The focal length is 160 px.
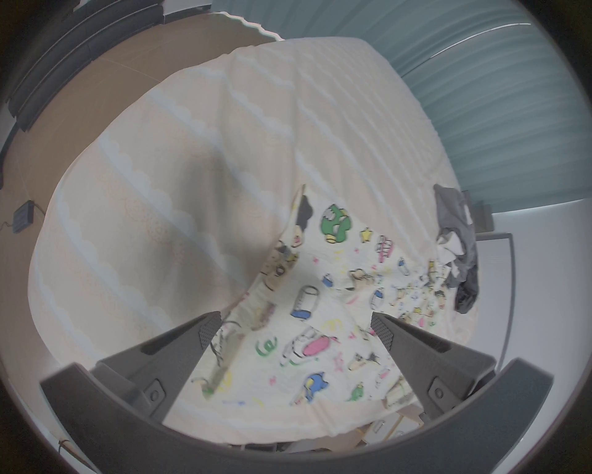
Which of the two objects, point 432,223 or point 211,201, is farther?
point 432,223

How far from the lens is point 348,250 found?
0.685 ft

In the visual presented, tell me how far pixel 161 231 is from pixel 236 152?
0.347 feet

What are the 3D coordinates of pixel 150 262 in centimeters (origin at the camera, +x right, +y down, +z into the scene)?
(-12.4, 2.2, 10.7)

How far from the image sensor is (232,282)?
13.9 centimetres

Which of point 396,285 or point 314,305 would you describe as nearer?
point 314,305

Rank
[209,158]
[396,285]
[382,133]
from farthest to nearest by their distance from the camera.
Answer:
[382,133] → [396,285] → [209,158]

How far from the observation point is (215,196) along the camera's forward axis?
13.9 centimetres

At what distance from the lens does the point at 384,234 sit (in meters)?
0.252

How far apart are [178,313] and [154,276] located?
0.038 m

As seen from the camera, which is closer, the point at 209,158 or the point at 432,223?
the point at 209,158

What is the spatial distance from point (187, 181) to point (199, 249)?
0.064 metres

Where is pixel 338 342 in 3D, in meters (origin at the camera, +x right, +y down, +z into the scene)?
(0.048, 0.119, 0.159)

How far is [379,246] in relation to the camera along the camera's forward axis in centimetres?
24.1

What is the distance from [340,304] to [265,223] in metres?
0.129

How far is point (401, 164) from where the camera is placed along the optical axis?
32.1cm

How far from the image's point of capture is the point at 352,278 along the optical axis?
8.03 inches

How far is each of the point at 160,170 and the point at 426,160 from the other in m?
0.708

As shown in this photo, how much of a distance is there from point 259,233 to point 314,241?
61mm

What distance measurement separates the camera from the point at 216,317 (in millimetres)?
85

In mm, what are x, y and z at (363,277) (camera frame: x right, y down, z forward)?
(96, 57, 214)

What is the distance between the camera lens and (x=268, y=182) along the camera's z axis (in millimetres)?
165

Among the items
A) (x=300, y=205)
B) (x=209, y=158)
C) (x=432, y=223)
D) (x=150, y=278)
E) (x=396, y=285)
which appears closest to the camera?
(x=150, y=278)
